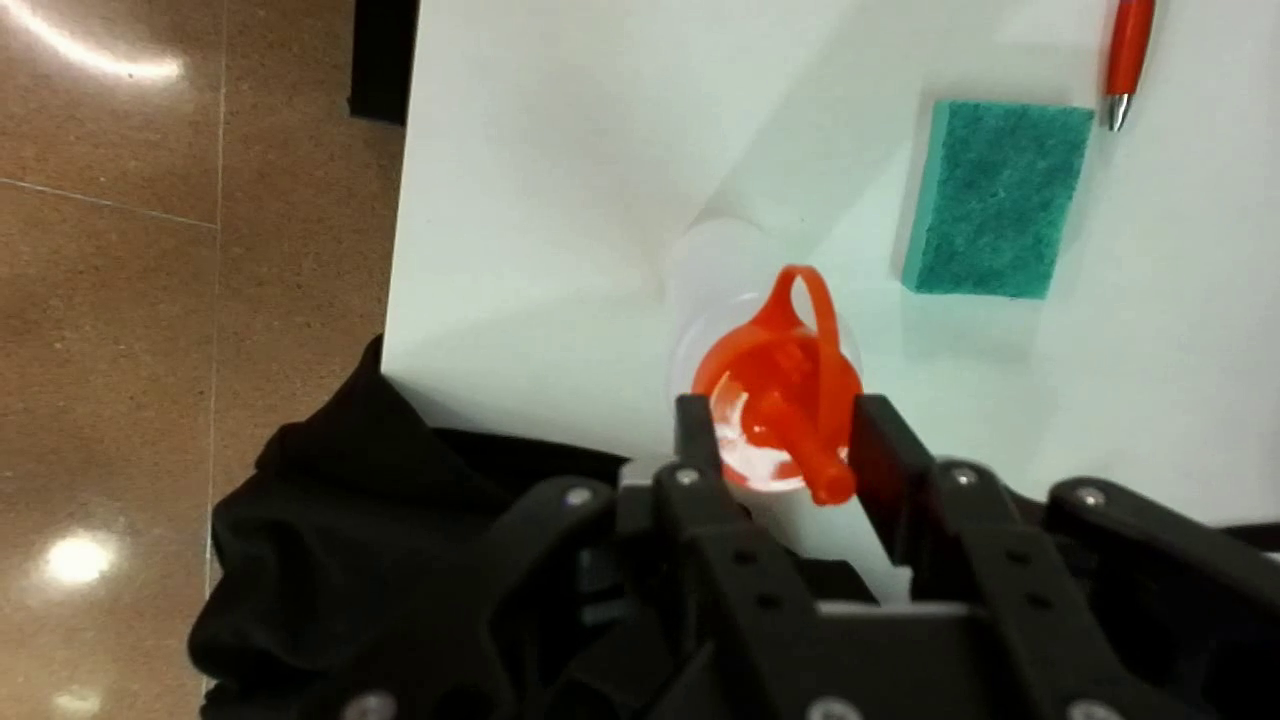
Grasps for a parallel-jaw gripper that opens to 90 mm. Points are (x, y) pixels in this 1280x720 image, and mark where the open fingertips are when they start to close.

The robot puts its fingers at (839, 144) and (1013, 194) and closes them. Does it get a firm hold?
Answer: No

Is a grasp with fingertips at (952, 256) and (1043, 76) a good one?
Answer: No

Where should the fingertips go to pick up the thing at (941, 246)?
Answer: [[897, 196], [1081, 208]]

